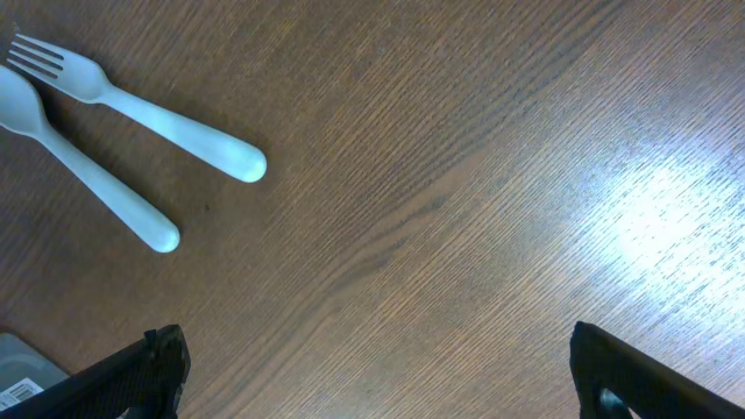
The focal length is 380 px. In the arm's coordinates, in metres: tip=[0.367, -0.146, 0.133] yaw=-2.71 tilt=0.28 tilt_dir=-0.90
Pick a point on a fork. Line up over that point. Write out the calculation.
Fork: at (76, 76)
Spot straight below the gripper: (385, 229)
Offset right in the picture ≈ -0.185 m
Offset up in the picture ≈ 0.091 m
Picture right, in the arm's axes = (cos(yaw), sin(yaw)) = (cos(-2.71), sin(-2.71)) = (-0.908, -0.418)
Picture up, in the arm's axes = (-sin(yaw), cos(yaw)) = (0.418, -0.908)
Move = offset right · picture right + offset up · picture up = -0.185 · (-0.908, -0.418) + 0.091 · (0.418, -0.908) = (0.206, -0.005) m
Goal = tip + move = (0.367, -0.146) + (0.206, -0.005) = (0.573, -0.151) m
Length of the move = √(0.206² + (-0.005)²) = 0.206 m
Lined up before the move (within 0.02 m)? 0.206 ≥ 0.02, so no
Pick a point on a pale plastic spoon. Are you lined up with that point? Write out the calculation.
Pale plastic spoon: at (25, 121)
Spot straight below the gripper: (385, 229)
Offset right in the picture ≈ -0.221 m
Offset up in the picture ≈ 0.064 m
Picture right, in the arm's axes = (cos(yaw), sin(yaw)) = (cos(-2.71), sin(-2.71)) = (-0.908, -0.418)
Picture up, in the arm's axes = (-sin(yaw), cos(yaw)) = (0.418, -0.908)
Move = offset right · picture right + offset up · picture up = -0.221 · (-0.908, -0.418) + 0.064 · (0.418, -0.908) = (0.227, 0.034) m
Goal = tip + move = (0.367, -0.146) + (0.227, 0.034) = (0.594, -0.112) m
Length of the move = √(0.227² + 0.034²) = 0.230 m
Lined up (within 0.02 m)? 0.230 ≥ 0.02, so no
